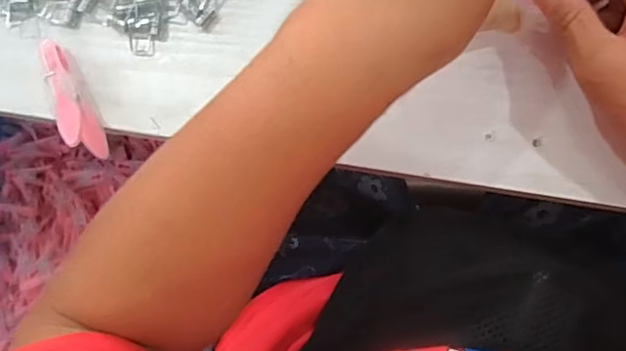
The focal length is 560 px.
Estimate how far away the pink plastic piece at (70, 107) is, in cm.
34.4
